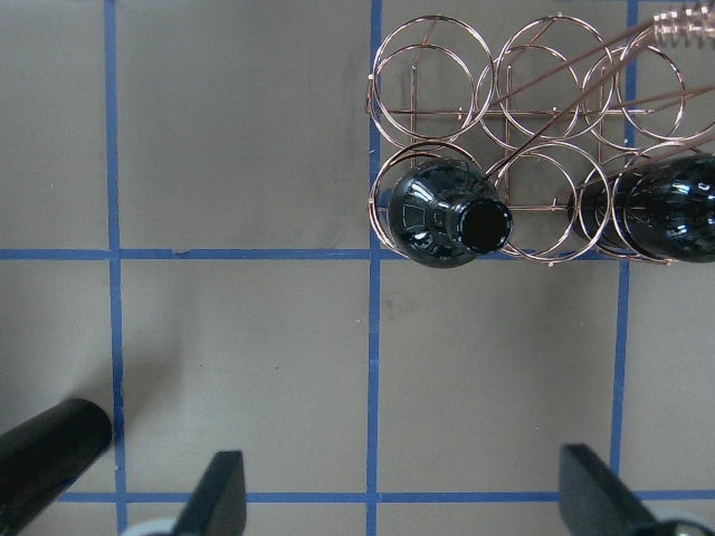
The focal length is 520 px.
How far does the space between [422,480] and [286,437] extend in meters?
0.140

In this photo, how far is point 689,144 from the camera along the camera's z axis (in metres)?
0.477

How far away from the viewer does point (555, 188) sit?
48.4cm

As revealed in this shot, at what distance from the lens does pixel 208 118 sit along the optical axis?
0.475m

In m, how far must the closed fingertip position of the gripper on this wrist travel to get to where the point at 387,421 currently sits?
0.352

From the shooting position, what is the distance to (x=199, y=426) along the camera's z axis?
0.498 m

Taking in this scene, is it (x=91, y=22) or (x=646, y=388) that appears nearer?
(x=91, y=22)

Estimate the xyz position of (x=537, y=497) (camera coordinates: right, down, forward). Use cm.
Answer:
(17.2, 23.0, 50.7)

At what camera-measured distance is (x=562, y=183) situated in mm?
484

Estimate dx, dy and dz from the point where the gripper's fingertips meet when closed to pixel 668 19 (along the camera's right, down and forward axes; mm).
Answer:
(90, -141, 10)

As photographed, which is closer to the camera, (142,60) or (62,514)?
(142,60)

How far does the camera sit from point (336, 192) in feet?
1.582

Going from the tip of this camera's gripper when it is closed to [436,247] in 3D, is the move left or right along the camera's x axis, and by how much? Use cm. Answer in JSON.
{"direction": "right", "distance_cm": 3.3}

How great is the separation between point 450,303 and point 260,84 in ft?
0.884

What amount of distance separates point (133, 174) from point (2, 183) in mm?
123

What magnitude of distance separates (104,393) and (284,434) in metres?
0.177

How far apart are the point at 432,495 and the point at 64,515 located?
0.364 m

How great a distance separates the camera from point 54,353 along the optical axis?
1.613 ft

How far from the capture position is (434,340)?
1.620 feet

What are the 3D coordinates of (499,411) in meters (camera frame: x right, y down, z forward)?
(0.132, 0.143, 0.500)

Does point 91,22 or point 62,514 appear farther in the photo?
point 62,514

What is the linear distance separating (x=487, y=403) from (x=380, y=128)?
27.9 centimetres

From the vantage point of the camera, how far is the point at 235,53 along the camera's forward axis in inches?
18.53

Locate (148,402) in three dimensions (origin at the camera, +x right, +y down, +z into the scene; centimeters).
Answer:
(-20.8, 13.3, 49.6)

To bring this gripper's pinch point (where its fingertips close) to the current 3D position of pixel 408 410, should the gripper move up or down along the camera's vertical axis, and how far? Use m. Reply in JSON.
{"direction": "down", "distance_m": 0.081}
